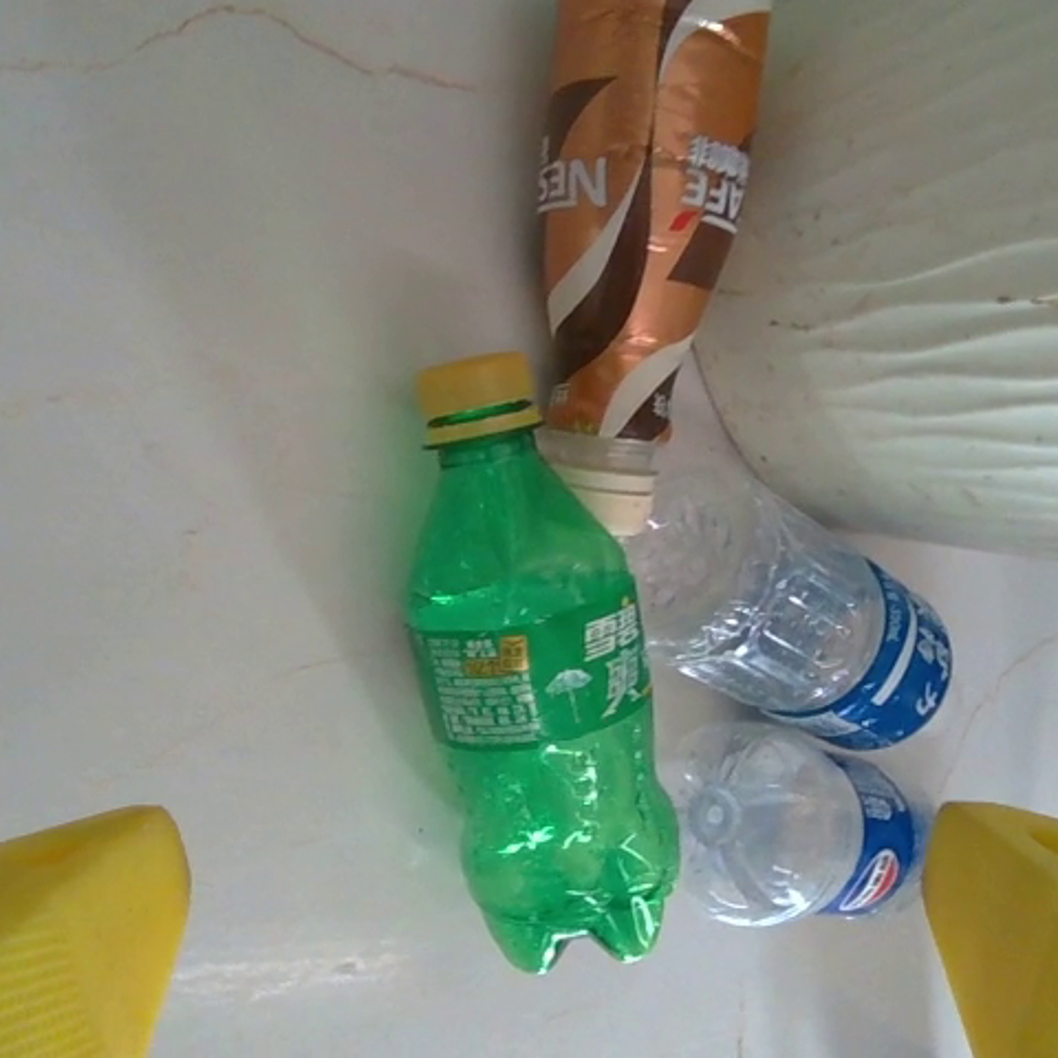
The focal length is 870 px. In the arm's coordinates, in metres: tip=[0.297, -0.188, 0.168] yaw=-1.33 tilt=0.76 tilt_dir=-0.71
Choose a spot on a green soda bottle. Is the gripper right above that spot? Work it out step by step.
Green soda bottle: pixel (525, 622)
Spot straight below the gripper: (183, 659)
Gap right in the picture: about 0.065 m
Gap up in the picture: about 0.008 m
Picture right, in the arm's axes = (cos(yaw), sin(yaw)) = (cos(-1.33), sin(-1.33)) = (0.238, -0.971)
Picture up, in the arm's axes = (-sin(yaw), cos(yaw)) = (0.971, 0.238)
Move = gap right * picture right + gap up * picture up = 0.065 * (0.238, -0.971) + 0.008 * (0.971, 0.238) = (0.023, -0.061) m
Target = tip + move = (0.297, -0.188) + (0.023, -0.061) = (0.320, -0.249) m
Length of the move = sqrt(0.023^2 + (-0.061)^2) = 0.065 m
Lined up (within 0.02 m)? 0.065 >= 0.02, so no
